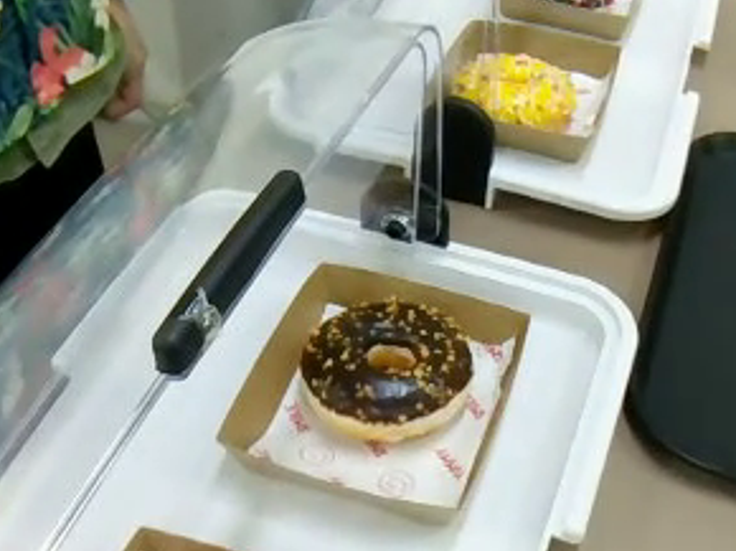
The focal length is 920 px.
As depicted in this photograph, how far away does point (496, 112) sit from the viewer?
67.4cm

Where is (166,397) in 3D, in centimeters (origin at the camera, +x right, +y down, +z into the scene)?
(-11.5, 6.8, 51.2)

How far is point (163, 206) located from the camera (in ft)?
1.107

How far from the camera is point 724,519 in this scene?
1.490 ft

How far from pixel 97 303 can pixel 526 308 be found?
1.025ft

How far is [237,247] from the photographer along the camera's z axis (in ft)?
0.978

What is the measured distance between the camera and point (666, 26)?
843 mm

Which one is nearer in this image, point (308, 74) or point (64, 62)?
point (308, 74)

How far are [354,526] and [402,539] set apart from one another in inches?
1.00

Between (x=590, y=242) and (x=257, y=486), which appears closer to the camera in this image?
(x=257, y=486)

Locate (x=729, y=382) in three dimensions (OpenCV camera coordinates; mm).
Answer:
(218, 60, 524)

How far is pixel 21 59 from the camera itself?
67.9 centimetres

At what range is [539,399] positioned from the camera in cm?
50.7

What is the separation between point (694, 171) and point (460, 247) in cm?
22.6

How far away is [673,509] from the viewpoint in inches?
18.09

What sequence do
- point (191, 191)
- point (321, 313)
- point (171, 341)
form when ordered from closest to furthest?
1. point (171, 341)
2. point (191, 191)
3. point (321, 313)

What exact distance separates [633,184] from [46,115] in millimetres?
467

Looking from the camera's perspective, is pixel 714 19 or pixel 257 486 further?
pixel 714 19

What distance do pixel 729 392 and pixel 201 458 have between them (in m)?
0.310

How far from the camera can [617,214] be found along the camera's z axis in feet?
1.995

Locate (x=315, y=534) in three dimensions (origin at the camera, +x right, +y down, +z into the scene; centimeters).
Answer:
(-2.6, 12.9, 44.6)

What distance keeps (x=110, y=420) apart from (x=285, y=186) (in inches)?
4.18

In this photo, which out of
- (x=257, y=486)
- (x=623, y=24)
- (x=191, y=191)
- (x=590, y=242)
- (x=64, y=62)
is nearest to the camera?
(x=191, y=191)
